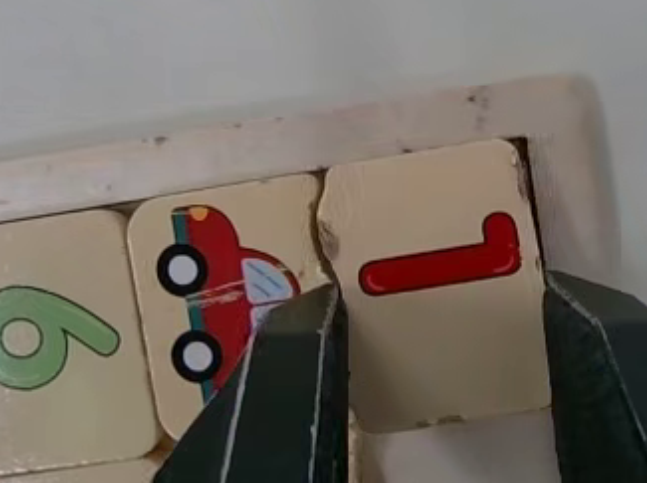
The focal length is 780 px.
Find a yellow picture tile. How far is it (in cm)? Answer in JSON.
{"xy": [38, 291], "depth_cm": 10.7}
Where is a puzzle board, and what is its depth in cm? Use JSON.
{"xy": [548, 116], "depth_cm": 10.3}
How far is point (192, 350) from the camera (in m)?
0.106
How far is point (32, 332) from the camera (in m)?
0.108
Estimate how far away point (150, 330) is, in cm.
10.6
